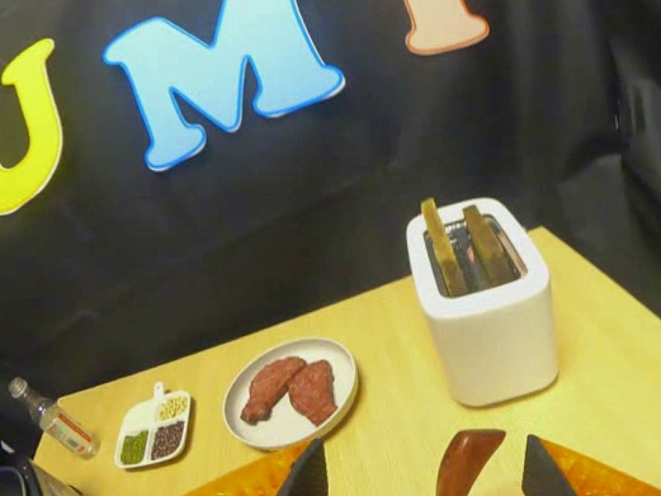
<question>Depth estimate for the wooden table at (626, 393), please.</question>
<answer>Roughly 30.3 cm.</answer>
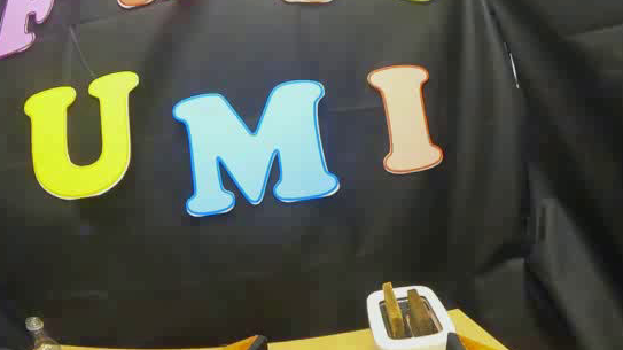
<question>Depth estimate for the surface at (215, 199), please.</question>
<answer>Roughly 82.6 cm.</answer>
